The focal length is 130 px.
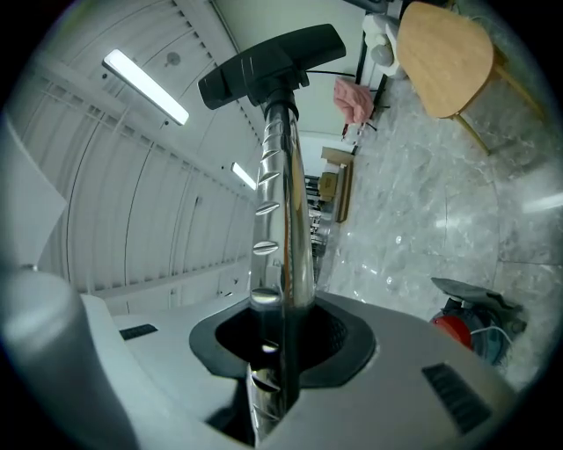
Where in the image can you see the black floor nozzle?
(272, 54)

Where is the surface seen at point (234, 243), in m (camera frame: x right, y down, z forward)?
(-1.388, 0.545, 3.719)

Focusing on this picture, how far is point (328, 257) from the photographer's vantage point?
13.398 feet

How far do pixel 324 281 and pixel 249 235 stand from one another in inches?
115.60

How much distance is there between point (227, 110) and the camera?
2188mm

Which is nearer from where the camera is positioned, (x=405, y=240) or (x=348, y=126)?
(x=405, y=240)

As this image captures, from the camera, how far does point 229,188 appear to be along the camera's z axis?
2.987 meters

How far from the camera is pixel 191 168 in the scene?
6.067 ft

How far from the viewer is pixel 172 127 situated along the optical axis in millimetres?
1307

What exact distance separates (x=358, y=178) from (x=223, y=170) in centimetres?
318.6

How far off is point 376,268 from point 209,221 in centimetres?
303.0

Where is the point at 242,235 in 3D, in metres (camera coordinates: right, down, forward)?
(-1.252, 0.313, 4.070)

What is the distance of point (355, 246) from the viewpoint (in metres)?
2.419

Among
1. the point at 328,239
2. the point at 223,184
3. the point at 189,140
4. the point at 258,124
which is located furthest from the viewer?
the point at 328,239

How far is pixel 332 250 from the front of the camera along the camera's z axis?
407.3 cm

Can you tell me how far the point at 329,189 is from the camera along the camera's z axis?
4775mm

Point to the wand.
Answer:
(284, 201)

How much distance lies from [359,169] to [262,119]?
9.531 feet
